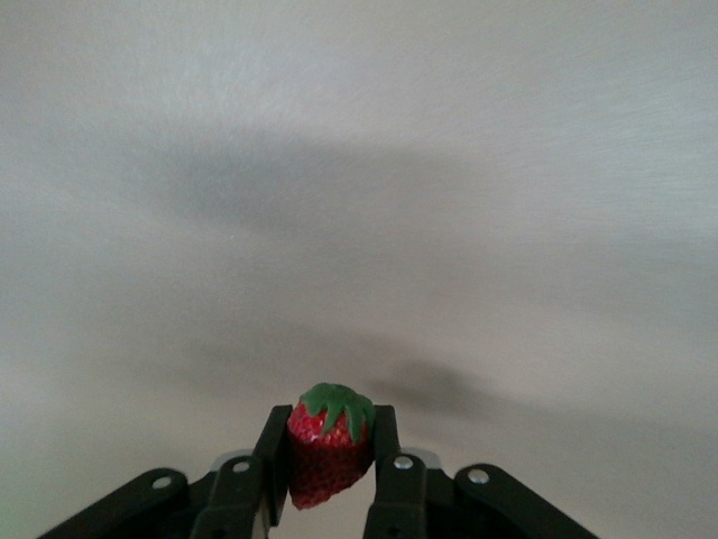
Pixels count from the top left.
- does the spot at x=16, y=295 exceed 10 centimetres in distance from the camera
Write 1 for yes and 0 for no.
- 1
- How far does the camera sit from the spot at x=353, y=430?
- 13.6 centimetres
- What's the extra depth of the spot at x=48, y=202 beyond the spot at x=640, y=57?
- 7.7 centimetres
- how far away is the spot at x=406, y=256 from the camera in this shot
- 17.9 centimetres
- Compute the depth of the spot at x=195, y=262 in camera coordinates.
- 20.5 centimetres
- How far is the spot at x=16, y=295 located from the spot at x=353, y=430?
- 22.1 centimetres
